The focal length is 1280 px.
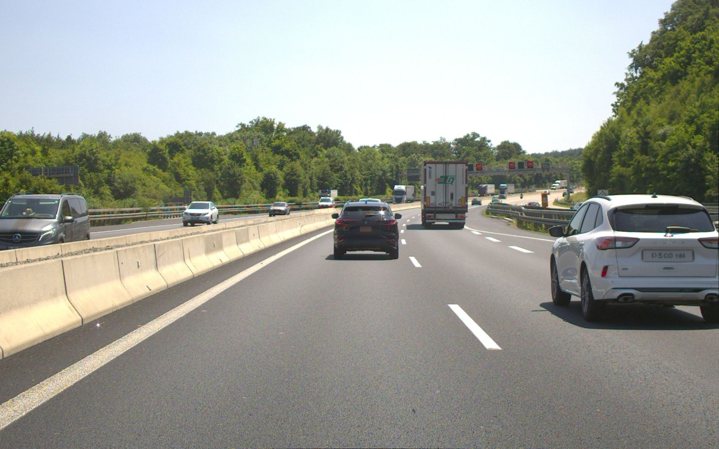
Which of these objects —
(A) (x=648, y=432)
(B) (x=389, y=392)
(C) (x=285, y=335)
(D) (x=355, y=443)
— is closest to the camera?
(D) (x=355, y=443)

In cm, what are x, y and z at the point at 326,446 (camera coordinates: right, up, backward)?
(-19, -142, -807)

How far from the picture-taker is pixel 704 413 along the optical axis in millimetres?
9512

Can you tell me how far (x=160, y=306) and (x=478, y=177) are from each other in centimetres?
5681

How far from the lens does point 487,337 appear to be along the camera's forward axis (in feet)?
48.1

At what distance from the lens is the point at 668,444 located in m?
8.28

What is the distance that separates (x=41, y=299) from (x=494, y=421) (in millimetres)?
6607

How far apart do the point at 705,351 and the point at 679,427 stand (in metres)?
4.93

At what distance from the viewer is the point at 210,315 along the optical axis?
1731cm

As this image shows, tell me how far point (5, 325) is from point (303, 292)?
382 inches

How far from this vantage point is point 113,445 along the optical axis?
7905 millimetres

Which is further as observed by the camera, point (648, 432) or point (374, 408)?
point (374, 408)

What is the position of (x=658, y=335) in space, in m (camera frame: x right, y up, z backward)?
(3.55, -1.35, -15.13)

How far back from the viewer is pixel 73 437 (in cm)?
827

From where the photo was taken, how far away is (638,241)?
14894 mm

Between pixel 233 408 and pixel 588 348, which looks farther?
pixel 588 348

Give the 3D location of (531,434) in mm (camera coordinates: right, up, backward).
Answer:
(1145, -1404, -8430)

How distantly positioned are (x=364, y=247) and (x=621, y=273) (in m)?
19.1

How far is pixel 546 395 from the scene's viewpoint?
1023 centimetres

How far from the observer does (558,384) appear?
35.4 ft

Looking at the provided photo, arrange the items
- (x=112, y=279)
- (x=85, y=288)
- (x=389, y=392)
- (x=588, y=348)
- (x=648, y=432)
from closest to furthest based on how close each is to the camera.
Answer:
(x=648, y=432), (x=389, y=392), (x=588, y=348), (x=85, y=288), (x=112, y=279)

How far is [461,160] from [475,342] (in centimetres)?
6060

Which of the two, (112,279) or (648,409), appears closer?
(648,409)
